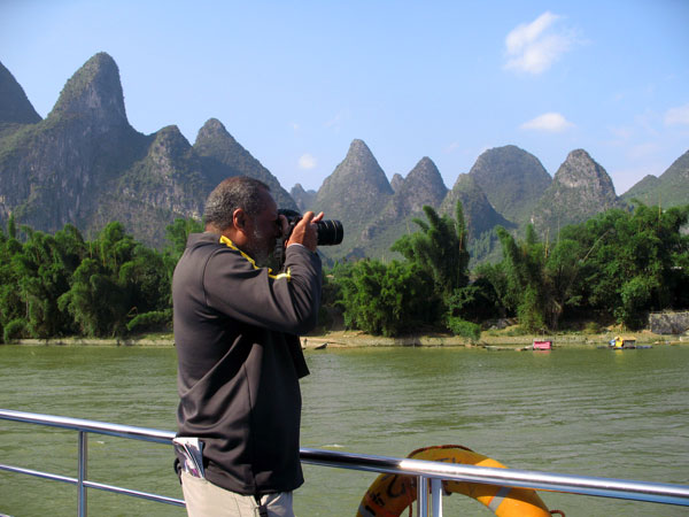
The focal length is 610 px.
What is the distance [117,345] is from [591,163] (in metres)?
56.6

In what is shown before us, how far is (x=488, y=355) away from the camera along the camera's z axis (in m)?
20.2

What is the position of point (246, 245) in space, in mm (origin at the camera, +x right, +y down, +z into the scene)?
(-212, -29, 1319)

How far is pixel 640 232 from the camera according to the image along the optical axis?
2491cm

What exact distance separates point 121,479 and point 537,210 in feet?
225

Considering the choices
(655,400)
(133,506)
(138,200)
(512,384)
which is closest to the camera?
(133,506)

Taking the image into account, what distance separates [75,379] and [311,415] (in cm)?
757

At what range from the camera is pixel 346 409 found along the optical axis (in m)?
10.6

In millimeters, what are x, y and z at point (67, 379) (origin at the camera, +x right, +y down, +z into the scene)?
(-6732, 2941, 14828)

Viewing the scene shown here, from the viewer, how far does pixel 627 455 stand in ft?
24.1

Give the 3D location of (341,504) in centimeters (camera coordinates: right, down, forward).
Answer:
(-3, 221, 549)

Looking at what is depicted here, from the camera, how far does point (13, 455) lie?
7344mm

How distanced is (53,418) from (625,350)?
2101cm

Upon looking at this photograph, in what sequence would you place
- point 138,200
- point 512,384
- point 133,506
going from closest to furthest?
point 133,506
point 512,384
point 138,200

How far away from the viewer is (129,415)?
10266mm

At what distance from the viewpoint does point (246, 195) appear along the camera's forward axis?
131 centimetres

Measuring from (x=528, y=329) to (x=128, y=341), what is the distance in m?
17.1

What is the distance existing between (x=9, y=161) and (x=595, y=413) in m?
79.0

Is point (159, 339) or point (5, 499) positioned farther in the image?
point (159, 339)

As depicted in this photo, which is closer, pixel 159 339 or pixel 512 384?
pixel 512 384

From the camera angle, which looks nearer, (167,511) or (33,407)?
(167,511)

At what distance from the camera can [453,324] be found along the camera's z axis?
25.2 meters

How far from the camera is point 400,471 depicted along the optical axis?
123cm
